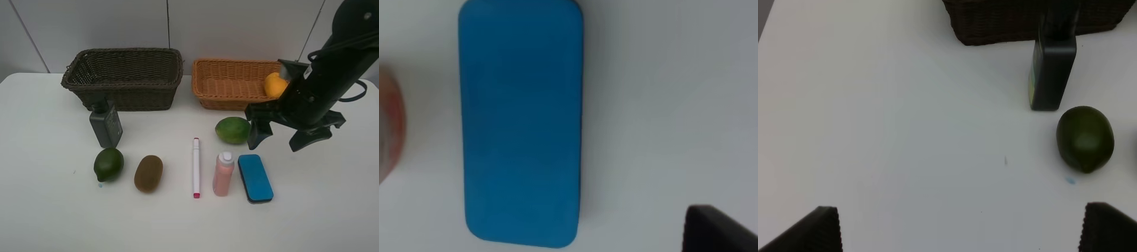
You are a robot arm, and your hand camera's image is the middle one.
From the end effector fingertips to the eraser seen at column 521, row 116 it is 9.6 centimetres.
